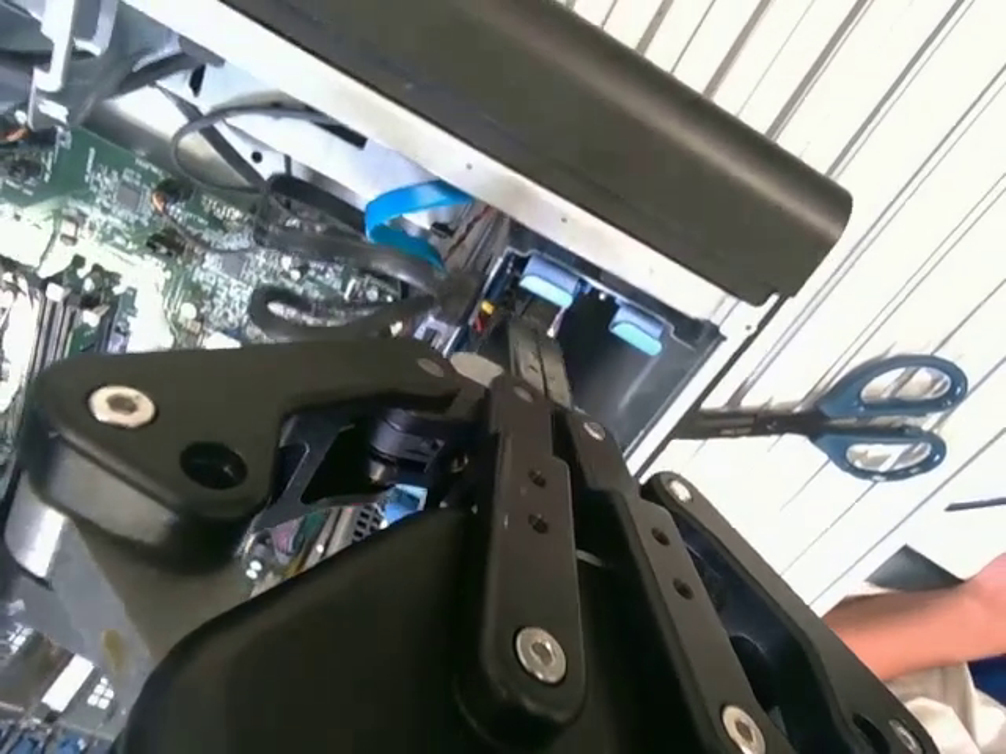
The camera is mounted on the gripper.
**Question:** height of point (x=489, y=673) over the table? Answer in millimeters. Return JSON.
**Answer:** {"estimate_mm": 292}

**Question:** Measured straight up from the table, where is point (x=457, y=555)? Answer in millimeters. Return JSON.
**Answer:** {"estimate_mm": 270}

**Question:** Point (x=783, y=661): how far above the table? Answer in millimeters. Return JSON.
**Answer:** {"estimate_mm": 268}

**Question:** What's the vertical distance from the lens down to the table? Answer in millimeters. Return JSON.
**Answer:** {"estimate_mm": 331}

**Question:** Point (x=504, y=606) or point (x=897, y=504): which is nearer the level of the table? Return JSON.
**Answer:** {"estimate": "point (x=897, y=504)"}

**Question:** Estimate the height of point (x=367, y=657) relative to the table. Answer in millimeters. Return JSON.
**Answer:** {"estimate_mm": 290}

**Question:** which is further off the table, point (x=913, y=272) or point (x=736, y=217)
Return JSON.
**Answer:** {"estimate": "point (x=736, y=217)"}

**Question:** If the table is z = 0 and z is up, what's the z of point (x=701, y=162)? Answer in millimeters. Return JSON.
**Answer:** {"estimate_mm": 166}

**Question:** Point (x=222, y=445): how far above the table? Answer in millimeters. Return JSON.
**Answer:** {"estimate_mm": 272}

